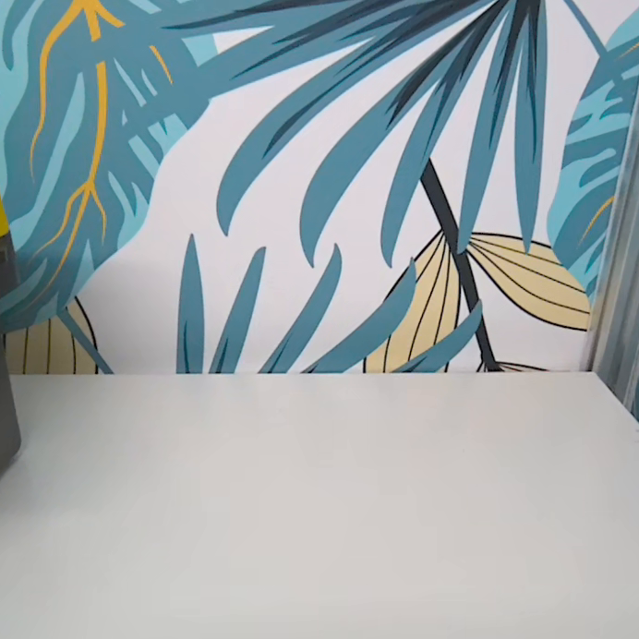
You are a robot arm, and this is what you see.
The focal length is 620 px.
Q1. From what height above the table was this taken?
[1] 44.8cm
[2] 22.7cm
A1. 2

